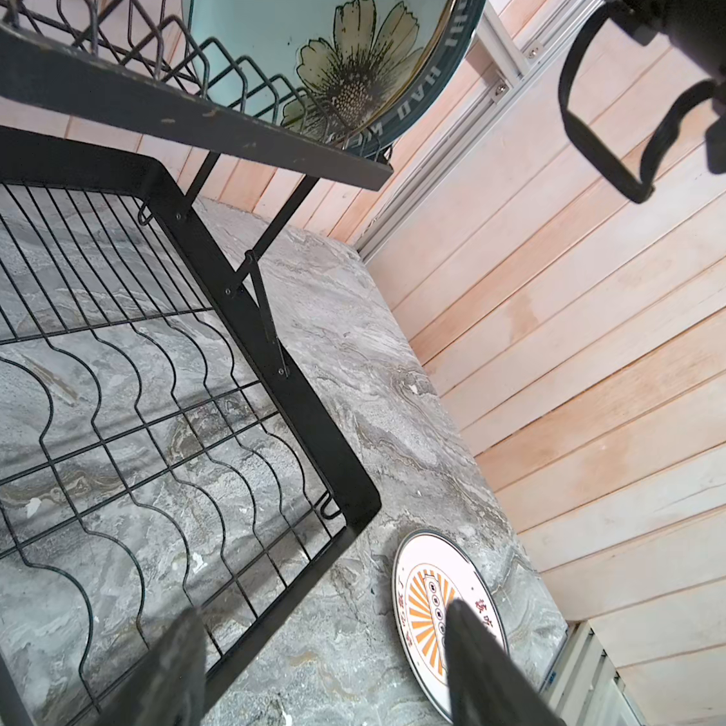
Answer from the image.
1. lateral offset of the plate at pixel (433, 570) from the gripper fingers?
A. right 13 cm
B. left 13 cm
A
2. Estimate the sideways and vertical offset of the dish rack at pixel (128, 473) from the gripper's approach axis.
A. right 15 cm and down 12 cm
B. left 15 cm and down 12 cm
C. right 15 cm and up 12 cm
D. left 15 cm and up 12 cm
B
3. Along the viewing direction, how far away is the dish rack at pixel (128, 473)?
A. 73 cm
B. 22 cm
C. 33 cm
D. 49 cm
C
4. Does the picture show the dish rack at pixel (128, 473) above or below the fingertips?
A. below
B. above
B
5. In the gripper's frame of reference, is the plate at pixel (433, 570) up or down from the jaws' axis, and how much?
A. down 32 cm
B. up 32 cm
A
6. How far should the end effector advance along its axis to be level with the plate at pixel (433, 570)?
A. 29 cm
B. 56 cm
A
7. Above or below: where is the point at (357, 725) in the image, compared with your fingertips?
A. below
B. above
A
